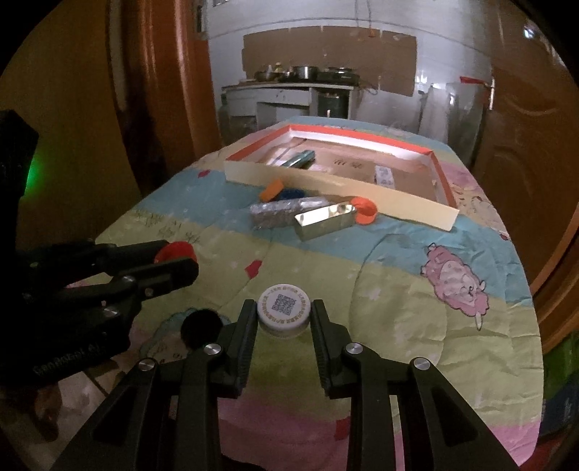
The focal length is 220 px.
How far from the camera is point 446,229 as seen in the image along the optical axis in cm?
20.1

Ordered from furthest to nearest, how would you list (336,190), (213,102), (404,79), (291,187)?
(404,79), (213,102), (291,187), (336,190)

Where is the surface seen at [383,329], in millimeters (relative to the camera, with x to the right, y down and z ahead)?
(66, 55, 134)

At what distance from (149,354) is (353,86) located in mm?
1809

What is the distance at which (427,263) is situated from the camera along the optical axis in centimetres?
17.4

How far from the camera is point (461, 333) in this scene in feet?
0.398

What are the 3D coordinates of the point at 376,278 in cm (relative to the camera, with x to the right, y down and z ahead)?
(7.3, 2.4, 16.7)

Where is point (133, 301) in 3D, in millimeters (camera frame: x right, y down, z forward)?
(-70, 25, 84)

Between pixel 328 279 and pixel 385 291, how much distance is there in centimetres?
4.5

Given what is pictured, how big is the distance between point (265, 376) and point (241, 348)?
53 millimetres

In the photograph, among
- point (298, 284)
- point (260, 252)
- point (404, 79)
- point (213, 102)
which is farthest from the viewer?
point (404, 79)

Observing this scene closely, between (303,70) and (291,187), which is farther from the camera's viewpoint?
(303,70)

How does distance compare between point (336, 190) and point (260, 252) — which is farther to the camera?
point (336, 190)

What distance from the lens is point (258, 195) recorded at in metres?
0.263

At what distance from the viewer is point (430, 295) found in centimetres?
15.0

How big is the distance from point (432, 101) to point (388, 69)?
809 mm

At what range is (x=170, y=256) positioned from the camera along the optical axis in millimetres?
140

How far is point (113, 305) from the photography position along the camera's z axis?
0.228 feet

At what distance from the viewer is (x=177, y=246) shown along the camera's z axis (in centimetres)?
14.0

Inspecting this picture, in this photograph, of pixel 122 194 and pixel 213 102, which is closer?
pixel 122 194

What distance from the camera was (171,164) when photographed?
33.4cm

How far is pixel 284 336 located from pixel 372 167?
29.7 centimetres
